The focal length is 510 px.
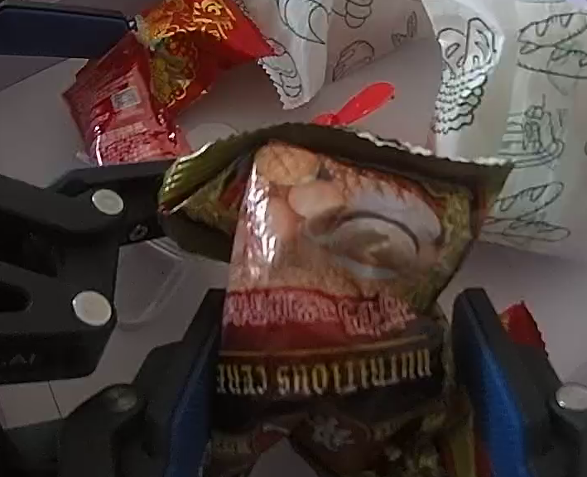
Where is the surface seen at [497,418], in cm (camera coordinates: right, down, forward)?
(3.5, 3.3, 8.1)

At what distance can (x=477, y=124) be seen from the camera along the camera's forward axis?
12.6 cm

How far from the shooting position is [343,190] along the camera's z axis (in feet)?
0.331

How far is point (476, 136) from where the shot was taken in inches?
5.00

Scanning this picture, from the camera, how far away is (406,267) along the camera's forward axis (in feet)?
0.333

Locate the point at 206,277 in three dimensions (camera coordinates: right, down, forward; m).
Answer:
(-0.028, 0.013, 0.163)

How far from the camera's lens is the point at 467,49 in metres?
0.129

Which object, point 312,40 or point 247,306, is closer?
point 247,306

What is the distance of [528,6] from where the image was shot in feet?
0.371

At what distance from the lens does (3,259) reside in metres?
0.093

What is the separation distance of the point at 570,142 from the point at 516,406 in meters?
0.082

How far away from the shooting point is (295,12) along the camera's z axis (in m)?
0.160

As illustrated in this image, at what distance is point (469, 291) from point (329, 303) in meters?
0.033

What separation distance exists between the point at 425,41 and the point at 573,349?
0.450 feet

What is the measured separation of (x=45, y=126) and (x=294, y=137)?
136 millimetres

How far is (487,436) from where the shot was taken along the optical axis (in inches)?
3.34

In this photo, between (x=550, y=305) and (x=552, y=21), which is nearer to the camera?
(x=552, y=21)

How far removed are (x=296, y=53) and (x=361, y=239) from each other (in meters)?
0.090

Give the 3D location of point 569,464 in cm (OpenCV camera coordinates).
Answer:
(4.0, 3.6, 6.4)

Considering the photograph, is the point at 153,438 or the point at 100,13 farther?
the point at 100,13

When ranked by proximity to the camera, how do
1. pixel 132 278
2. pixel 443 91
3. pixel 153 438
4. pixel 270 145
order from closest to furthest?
pixel 153 438
pixel 270 145
pixel 443 91
pixel 132 278

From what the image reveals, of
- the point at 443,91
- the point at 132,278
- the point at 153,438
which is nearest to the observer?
the point at 153,438

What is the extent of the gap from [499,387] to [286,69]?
0.126m
